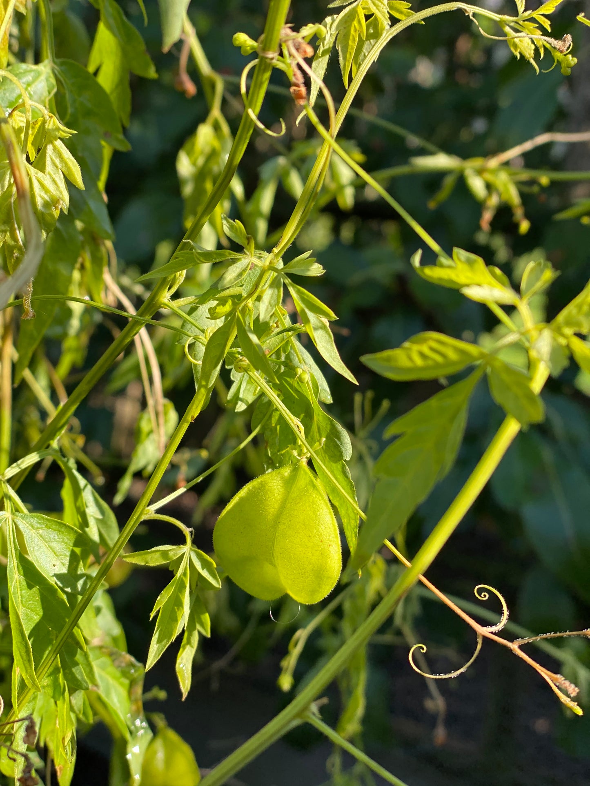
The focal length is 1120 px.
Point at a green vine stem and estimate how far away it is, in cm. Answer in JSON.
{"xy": [115, 547], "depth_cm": 28.1}
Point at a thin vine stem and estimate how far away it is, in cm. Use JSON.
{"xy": [101, 309], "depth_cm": 29.8}
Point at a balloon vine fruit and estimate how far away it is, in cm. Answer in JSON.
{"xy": [281, 537], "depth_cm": 27.7}
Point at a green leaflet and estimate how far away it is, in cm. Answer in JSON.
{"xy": [413, 463], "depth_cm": 22.7}
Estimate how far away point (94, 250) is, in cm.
36.5
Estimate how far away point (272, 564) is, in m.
0.283
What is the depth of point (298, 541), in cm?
27.6
